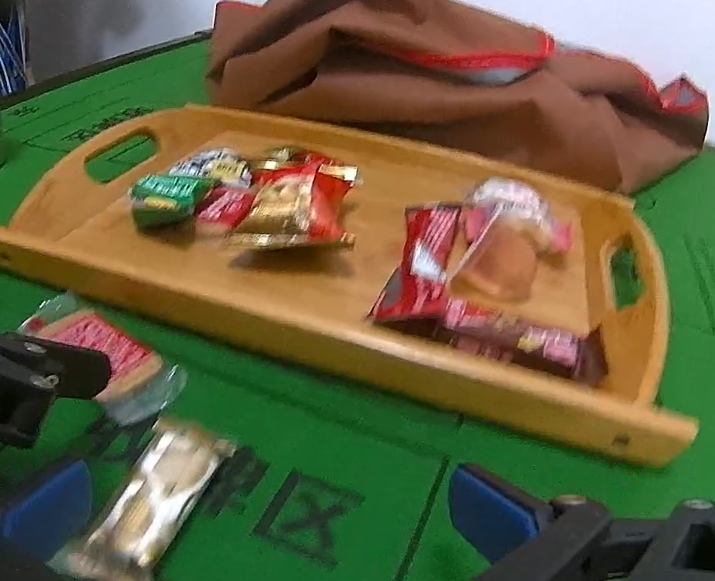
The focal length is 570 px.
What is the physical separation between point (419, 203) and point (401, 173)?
5.1cm

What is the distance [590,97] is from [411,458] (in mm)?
417

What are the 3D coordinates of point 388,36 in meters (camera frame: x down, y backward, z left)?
(-0.188, -0.404, -0.028)

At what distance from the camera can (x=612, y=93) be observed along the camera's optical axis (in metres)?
0.522

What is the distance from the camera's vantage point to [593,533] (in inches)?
3.18

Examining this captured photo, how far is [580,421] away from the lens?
21.9 centimetres

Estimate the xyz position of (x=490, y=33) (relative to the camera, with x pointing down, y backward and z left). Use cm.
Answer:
(-21.6, -45.0, -11.8)

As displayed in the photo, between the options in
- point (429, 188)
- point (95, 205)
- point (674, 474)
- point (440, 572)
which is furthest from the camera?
point (429, 188)

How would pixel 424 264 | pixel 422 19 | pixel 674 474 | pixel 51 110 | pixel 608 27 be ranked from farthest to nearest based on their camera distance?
pixel 608 27 > pixel 51 110 > pixel 422 19 > pixel 424 264 > pixel 674 474

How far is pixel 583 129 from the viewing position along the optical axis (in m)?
0.399

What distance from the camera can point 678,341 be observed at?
1.030 feet

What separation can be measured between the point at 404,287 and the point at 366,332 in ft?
0.153

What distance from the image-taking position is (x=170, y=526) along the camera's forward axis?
0.538ft

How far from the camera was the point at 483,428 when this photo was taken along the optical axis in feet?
0.778

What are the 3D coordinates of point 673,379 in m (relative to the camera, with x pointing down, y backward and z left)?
(0.046, -0.283, -0.176)

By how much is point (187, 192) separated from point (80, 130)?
0.864 feet

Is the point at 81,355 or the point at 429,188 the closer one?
the point at 81,355

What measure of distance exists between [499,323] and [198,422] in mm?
137

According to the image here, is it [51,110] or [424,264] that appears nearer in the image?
[424,264]

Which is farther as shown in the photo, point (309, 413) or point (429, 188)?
point (429, 188)

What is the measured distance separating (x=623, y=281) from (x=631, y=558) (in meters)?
0.296

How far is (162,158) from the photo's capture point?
402 mm

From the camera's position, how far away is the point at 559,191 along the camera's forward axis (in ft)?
1.369
